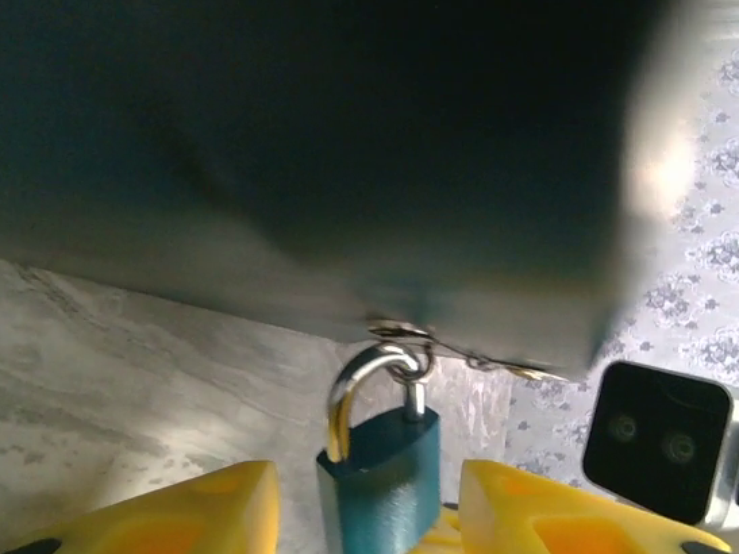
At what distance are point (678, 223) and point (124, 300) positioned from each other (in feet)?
2.308

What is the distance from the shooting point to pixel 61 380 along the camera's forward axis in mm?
80

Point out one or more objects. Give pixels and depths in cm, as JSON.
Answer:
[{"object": "small teal padlock", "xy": [381, 485], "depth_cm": 9.2}]

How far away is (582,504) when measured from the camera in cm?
7.2

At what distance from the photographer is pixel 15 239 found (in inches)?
2.56

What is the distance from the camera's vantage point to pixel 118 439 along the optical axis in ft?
0.300

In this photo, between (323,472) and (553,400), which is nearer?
(323,472)

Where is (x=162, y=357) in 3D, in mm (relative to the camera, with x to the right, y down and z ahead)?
(-39, 15, 100)

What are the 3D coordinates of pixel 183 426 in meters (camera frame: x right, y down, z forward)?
(-0.038, 0.030, 0.106)

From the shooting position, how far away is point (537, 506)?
7.1 centimetres

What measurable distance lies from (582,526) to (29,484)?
0.260 ft

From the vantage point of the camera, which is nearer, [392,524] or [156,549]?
[156,549]

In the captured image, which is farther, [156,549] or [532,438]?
[532,438]

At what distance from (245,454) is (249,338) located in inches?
1.14

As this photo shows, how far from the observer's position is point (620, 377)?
172 mm

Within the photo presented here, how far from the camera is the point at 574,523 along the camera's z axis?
70 millimetres

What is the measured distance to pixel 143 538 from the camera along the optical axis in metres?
0.070

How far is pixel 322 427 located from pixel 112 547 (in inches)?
4.11
